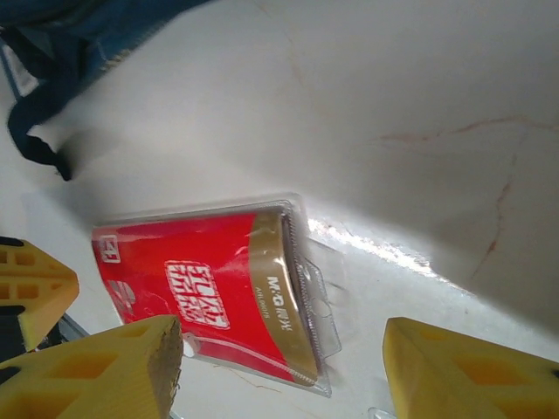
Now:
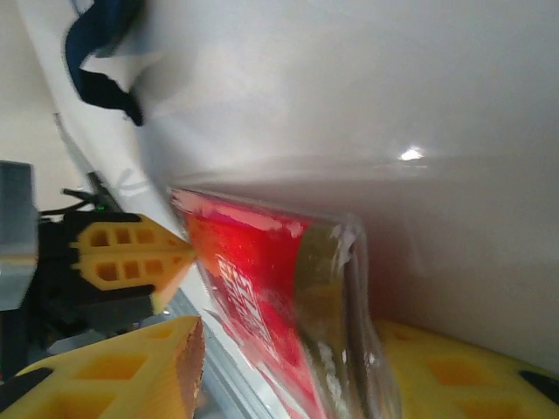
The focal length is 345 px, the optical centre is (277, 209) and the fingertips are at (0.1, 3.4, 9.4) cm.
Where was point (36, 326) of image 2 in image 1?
out of view
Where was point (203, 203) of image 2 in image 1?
[141, 228]
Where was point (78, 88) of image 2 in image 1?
[20, 148]
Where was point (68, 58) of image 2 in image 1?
[11, 127]
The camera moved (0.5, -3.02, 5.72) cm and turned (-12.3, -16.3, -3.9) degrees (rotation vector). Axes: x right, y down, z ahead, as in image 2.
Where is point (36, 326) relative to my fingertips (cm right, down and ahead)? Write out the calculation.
Match in image 1: out of view, so can't triangulate
Depth by eye ≈ 14.7 cm
Right of the camera ≈ -10.5 cm
Down from the camera ≈ 5.0 cm
From the fingertips = (right, down, depth) - fingertips = (-10.5, 5.0, 14.7) - (0.1, 3.4, 9.4) = (-10.6, 1.6, 5.3) cm
Between the fingers? no
